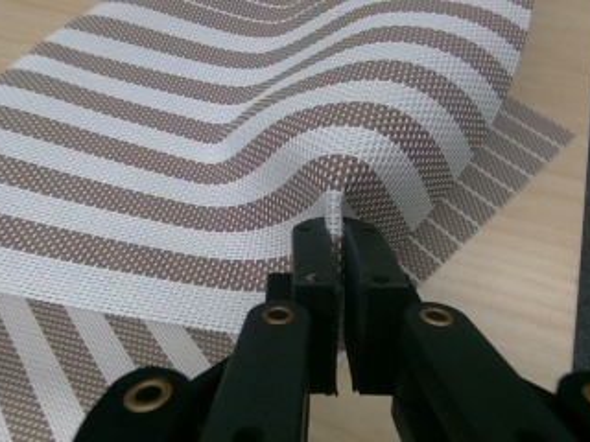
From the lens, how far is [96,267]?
164mm

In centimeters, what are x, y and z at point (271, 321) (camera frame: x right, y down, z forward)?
(-0.4, 1.7, 6.8)

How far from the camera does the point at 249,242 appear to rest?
0.17m

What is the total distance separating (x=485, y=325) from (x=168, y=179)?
0.15m

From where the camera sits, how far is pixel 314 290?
0.07 metres

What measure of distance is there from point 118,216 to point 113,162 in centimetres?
3.1

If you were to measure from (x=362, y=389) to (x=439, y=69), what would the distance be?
0.12 metres

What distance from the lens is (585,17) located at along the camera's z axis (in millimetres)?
239

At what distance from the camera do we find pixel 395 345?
0.08m

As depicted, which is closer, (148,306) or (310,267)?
(310,267)

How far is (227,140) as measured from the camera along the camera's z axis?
0.19 meters

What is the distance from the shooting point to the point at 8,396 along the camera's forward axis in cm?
14.0

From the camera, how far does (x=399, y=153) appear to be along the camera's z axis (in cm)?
12.9

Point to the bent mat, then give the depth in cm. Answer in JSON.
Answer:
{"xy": [207, 175], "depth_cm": 18.6}

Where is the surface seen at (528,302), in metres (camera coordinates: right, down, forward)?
(0.091, 0.032, 0.155)

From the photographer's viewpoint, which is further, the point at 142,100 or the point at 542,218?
the point at 142,100

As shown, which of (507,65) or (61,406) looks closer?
(61,406)

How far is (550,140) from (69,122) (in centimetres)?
23.9
